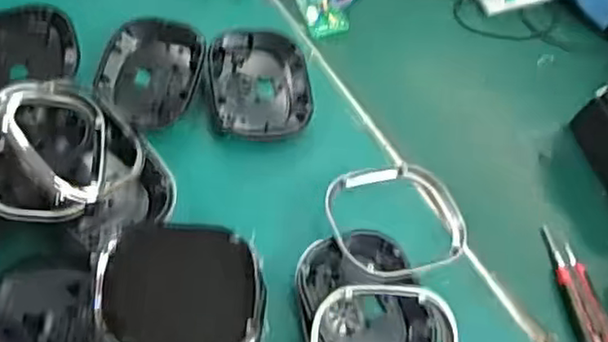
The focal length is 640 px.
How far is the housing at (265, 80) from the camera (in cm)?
74.2
